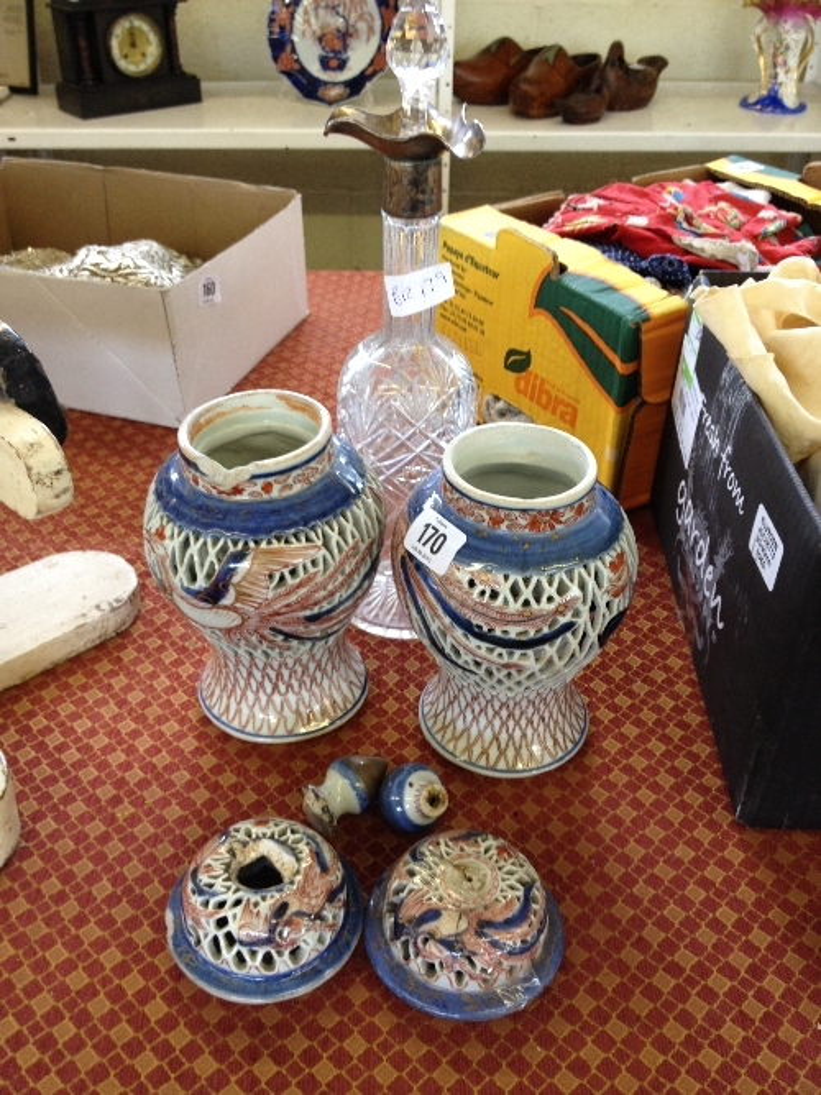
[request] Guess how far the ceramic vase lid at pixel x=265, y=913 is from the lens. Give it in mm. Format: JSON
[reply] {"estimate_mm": 762}
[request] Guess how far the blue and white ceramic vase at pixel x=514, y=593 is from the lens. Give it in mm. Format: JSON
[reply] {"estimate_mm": 809}
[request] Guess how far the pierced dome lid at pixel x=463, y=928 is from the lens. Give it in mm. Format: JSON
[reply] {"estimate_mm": 765}
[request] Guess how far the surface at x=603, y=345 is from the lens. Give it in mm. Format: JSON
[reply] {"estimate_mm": 1063}
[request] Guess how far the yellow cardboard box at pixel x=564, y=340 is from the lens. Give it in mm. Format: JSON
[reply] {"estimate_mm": 1109}
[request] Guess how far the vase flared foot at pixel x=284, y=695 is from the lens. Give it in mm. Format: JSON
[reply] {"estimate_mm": 922}
